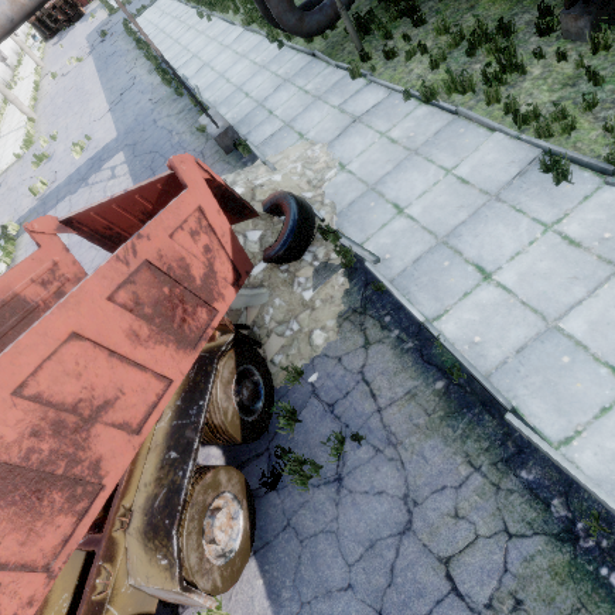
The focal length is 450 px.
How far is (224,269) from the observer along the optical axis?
229 inches

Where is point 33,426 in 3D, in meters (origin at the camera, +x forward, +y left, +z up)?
(3.39, 2.04, -0.86)

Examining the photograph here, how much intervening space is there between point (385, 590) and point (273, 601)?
4.32 ft

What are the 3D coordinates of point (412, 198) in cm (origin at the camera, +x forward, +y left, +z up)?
(745, -173, 184)

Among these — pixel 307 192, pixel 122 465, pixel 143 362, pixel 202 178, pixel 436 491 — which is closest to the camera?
pixel 122 465

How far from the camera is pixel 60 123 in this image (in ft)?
75.1

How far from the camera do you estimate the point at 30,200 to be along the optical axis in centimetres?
1802

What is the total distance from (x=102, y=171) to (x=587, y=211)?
15110 mm

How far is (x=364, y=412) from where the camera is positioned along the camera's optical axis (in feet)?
19.5

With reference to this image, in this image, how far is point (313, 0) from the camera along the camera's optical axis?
36.4ft

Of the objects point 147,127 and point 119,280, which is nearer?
point 119,280

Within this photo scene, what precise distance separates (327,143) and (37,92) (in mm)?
33443

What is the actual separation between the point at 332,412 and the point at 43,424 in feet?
11.8

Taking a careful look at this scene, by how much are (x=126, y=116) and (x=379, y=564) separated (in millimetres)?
18470

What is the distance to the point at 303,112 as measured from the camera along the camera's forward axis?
1074 centimetres

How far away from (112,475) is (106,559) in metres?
1.37

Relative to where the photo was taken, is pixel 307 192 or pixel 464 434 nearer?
pixel 464 434

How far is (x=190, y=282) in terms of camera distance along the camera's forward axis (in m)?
5.15

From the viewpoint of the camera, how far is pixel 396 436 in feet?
18.3

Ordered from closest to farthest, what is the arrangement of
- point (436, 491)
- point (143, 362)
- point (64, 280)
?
point (143, 362) < point (436, 491) < point (64, 280)

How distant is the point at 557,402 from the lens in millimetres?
4936

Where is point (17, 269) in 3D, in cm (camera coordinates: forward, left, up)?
(640, 422, 58)
